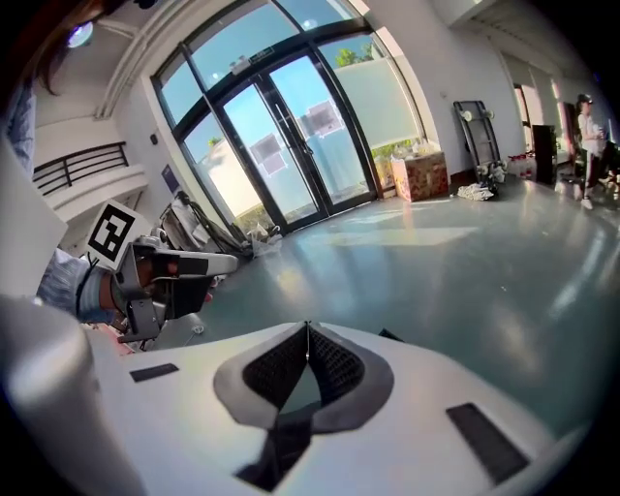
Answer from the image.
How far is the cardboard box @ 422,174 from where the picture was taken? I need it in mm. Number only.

1352

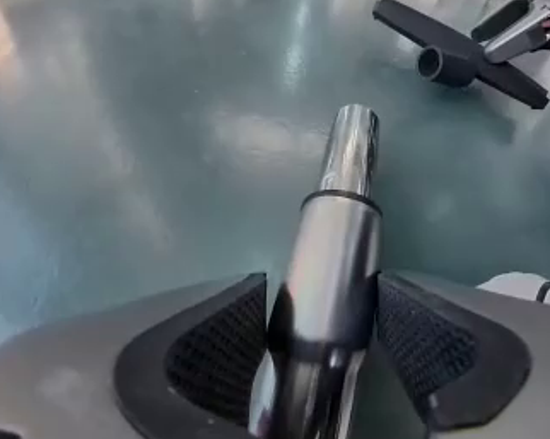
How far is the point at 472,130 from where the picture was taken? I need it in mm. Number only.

212

